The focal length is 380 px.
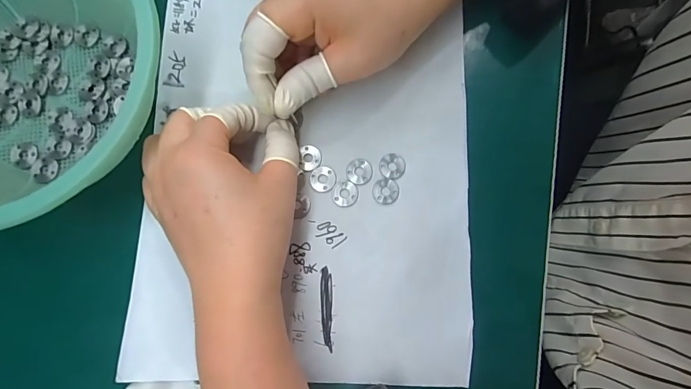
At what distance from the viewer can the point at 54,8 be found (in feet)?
0.869

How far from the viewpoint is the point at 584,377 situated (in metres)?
0.236

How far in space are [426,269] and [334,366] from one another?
0.265 feet

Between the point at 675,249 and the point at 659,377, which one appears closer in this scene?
the point at 659,377

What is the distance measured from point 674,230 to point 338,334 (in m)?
0.227

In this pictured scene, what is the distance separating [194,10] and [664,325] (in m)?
0.372

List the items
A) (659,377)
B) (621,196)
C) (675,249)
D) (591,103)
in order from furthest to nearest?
(591,103) → (621,196) → (675,249) → (659,377)

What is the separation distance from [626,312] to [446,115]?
0.599 ft

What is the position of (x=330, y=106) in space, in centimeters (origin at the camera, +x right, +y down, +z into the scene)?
(-1.0, -5.9, 25.7)

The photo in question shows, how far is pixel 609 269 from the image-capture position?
0.298 metres

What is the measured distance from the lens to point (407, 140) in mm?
255

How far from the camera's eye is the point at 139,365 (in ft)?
0.725

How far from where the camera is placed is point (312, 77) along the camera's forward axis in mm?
219

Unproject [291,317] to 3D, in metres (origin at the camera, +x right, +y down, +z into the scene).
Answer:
(-0.033, 0.076, 0.236)

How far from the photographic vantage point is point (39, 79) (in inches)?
10.13

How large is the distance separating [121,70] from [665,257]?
15.03 inches

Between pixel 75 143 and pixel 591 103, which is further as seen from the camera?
pixel 591 103

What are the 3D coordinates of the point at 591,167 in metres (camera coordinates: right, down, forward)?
(0.248, -0.027, 0.384)

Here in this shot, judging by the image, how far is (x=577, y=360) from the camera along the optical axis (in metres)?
0.256

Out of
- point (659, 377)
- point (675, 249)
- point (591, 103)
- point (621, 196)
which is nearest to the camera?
point (659, 377)

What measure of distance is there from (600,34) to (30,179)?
0.634 metres

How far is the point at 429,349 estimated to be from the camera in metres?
0.230

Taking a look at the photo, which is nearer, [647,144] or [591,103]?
[647,144]
